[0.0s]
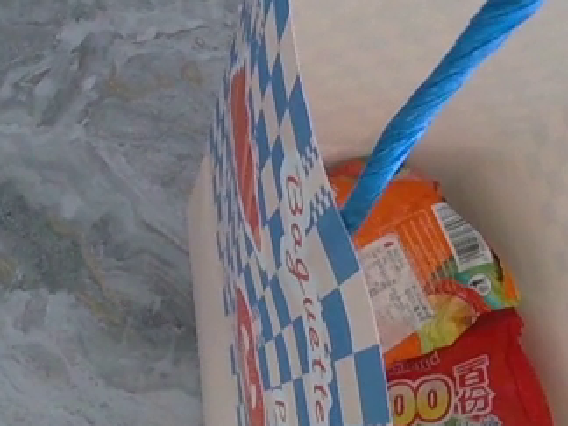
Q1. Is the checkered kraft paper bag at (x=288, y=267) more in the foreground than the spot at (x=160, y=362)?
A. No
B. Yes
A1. B

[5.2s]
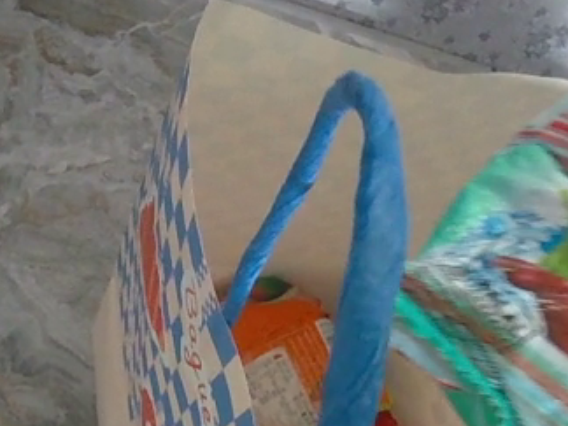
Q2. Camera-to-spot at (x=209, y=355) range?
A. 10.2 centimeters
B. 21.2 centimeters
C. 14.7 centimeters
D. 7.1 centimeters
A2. C

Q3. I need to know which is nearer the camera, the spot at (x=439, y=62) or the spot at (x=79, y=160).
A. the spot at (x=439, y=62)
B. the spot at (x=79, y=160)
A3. B

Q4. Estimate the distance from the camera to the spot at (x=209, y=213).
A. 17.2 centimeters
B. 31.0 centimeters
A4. B

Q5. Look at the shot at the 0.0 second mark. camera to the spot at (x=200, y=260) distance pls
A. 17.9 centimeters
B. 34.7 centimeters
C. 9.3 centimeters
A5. B

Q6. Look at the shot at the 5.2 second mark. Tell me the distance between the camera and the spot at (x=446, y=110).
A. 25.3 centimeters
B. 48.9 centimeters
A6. A

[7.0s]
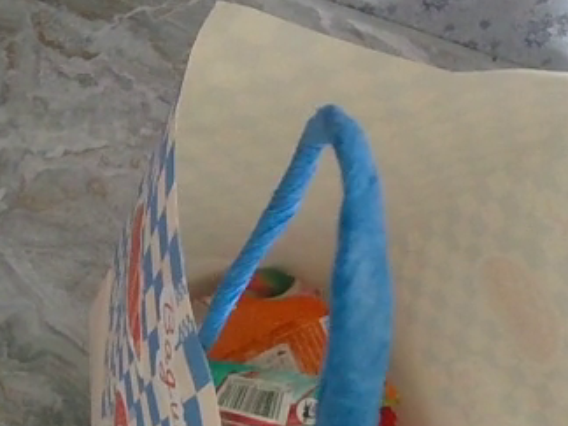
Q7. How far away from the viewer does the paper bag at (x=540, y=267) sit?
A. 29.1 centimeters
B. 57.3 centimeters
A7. A

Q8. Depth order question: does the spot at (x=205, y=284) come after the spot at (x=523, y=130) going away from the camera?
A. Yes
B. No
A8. A

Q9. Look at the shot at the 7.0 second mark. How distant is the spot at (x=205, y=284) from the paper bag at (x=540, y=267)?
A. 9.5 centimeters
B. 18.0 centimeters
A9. B

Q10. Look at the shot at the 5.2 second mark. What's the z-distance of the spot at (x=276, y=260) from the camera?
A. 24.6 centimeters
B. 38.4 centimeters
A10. B

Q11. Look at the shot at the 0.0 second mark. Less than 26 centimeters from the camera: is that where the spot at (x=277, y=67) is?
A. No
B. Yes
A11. B

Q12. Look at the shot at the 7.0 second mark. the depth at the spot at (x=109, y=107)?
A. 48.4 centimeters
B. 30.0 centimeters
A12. A

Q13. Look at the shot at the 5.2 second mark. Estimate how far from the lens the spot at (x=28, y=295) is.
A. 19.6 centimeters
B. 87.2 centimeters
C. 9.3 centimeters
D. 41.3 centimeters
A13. D

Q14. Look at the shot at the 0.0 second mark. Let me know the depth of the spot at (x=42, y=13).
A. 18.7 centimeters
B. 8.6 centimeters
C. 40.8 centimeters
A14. C

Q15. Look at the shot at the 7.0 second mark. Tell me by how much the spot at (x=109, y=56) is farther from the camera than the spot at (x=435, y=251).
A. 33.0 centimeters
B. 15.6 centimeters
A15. B

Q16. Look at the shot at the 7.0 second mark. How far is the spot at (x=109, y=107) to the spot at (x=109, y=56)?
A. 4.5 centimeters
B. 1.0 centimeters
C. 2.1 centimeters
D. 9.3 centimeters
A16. A

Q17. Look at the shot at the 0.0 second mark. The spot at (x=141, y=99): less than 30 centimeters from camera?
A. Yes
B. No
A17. B

